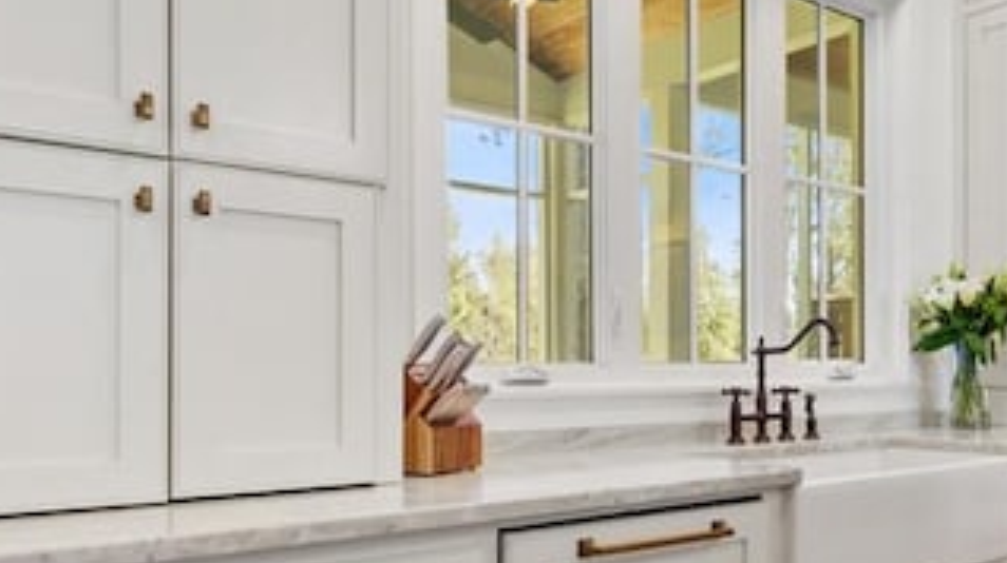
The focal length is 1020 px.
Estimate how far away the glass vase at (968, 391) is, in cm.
318.6
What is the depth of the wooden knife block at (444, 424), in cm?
192.5
